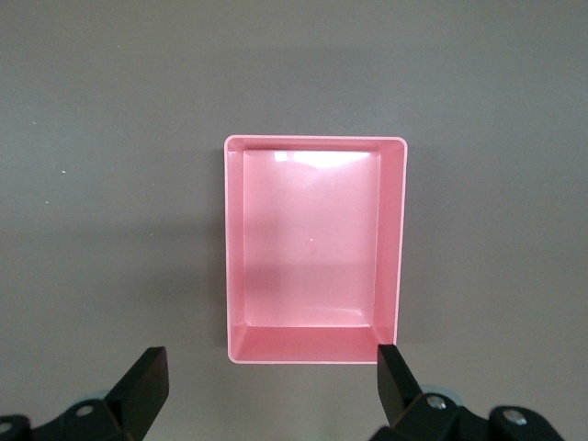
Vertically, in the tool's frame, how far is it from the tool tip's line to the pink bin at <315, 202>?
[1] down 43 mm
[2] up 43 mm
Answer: [2] up 43 mm
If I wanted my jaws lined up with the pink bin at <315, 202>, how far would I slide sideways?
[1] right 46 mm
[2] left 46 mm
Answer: [1] right 46 mm
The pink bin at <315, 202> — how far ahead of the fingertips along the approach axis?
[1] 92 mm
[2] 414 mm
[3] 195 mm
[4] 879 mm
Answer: [2] 414 mm
